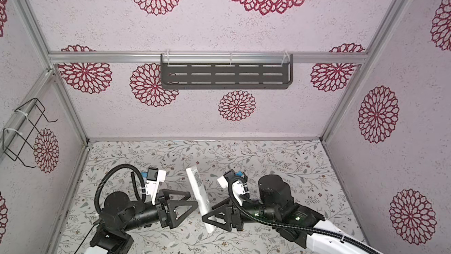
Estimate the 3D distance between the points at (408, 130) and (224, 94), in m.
0.654
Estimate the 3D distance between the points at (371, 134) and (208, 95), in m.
0.658
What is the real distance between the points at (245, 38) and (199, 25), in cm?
17.2
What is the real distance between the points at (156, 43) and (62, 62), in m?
0.372
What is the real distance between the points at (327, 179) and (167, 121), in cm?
75.7
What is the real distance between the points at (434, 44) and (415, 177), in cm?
38.3
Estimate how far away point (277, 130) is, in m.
1.263
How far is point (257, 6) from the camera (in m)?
0.832
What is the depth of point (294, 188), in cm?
106.0
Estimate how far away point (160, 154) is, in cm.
118.3
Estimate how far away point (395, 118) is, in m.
0.854
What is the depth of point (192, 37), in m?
0.909
